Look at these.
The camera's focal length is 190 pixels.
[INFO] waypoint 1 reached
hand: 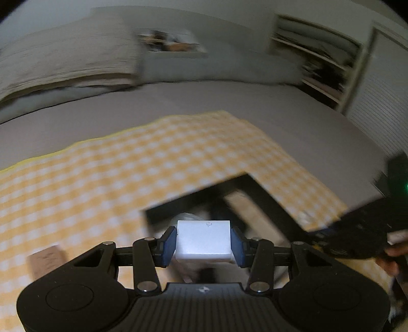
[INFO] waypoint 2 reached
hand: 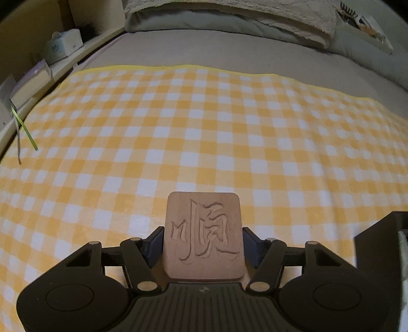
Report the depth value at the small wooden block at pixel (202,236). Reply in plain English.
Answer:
The depth of the small wooden block at pixel (202,236) is 5.3 inches.
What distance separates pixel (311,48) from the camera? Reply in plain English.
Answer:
The camera's distance to pixel (311,48) comes out to 18.1 inches.
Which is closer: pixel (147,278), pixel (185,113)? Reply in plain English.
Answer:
Between pixel (147,278) and pixel (185,113), the one that comes first in depth is pixel (147,278).
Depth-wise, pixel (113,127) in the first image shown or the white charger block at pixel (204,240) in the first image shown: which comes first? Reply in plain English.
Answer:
Of pixel (113,127) in the first image shown and the white charger block at pixel (204,240) in the first image shown, the lower depth value goes to the white charger block at pixel (204,240) in the first image shown.
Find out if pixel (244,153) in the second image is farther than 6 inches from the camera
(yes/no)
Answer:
yes
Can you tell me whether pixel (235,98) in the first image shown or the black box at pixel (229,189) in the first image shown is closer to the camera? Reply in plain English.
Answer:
Depth-wise, of pixel (235,98) in the first image shown and the black box at pixel (229,189) in the first image shown, the nearer is the black box at pixel (229,189) in the first image shown.
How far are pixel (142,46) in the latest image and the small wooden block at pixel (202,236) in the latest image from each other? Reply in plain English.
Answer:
The distance from pixel (142,46) in the latest image to the small wooden block at pixel (202,236) in the latest image is 20.4 inches.
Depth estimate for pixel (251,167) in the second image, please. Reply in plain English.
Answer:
Looking through the camera, pixel (251,167) in the second image is about 8.3 inches away.
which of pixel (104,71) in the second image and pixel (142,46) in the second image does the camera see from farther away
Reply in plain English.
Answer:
Between pixel (104,71) in the second image and pixel (142,46) in the second image, the greater distance from the camera belongs to pixel (142,46) in the second image.
